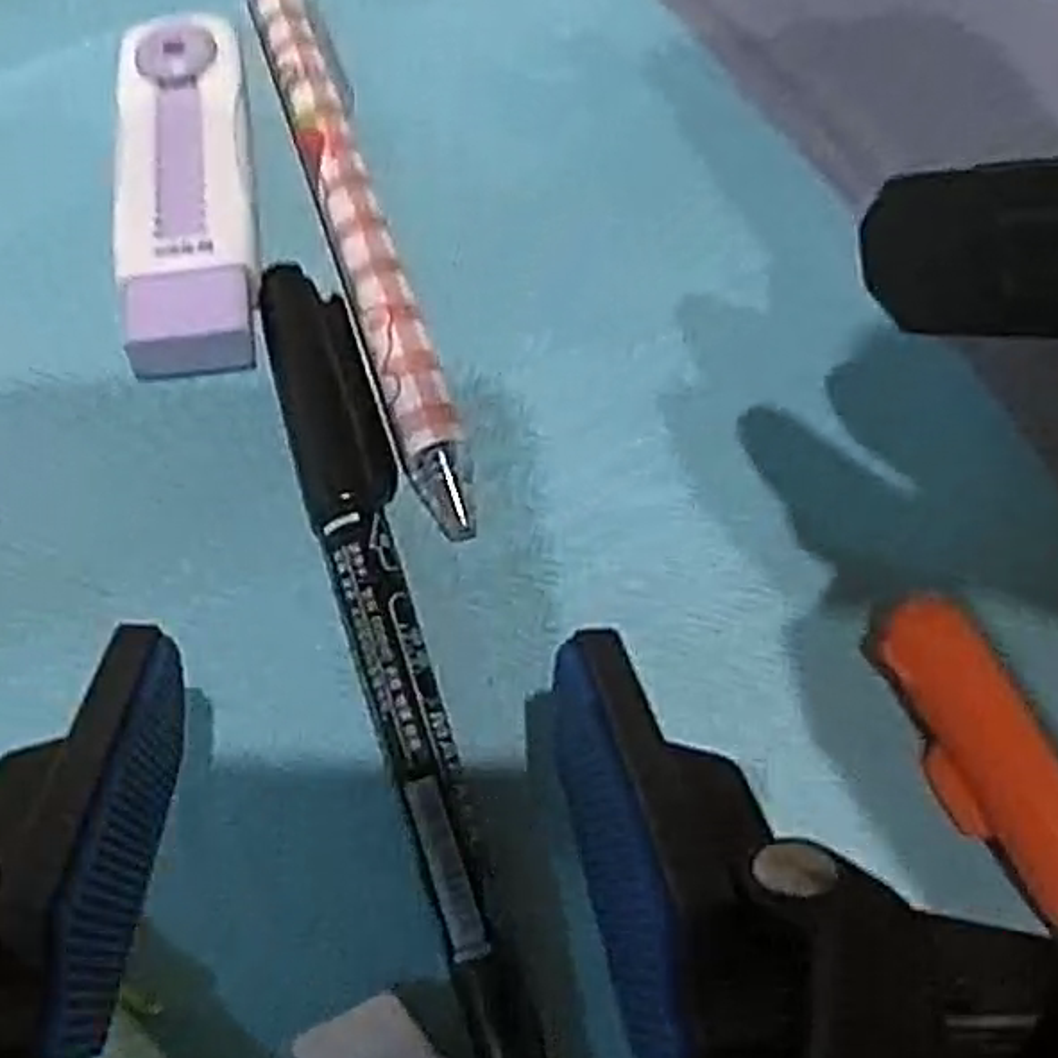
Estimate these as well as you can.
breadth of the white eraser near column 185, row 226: 2 cm.
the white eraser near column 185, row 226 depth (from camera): 17 cm.
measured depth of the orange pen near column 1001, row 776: 13 cm.
